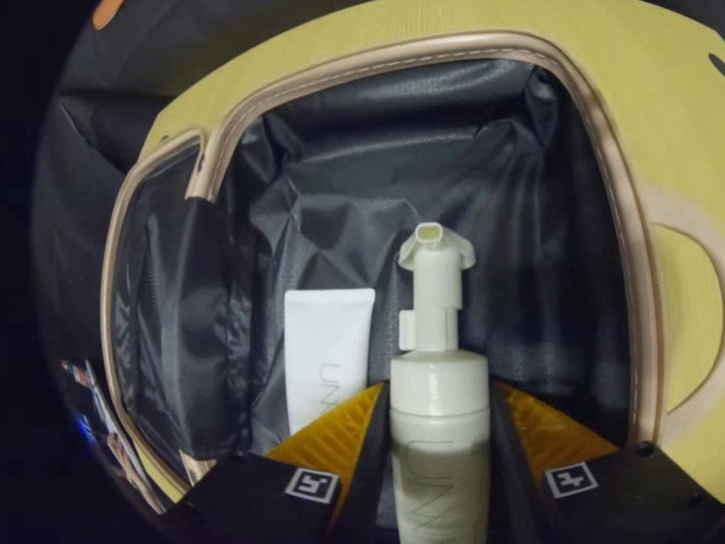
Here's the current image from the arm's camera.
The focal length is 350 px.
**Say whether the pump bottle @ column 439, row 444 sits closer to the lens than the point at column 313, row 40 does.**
Yes.

